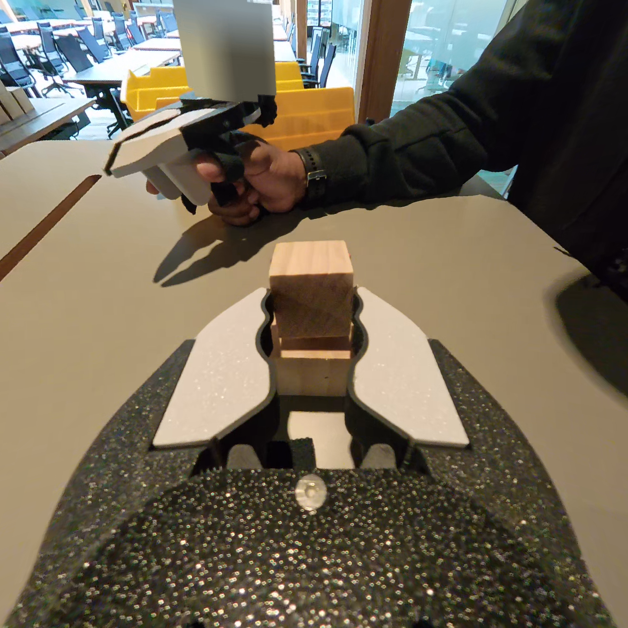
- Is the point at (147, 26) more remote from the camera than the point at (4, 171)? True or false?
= true
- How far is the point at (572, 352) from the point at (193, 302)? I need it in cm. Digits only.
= 31.8
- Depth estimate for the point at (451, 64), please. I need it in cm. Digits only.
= 306.2
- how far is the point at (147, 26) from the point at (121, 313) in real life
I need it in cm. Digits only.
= 751.3
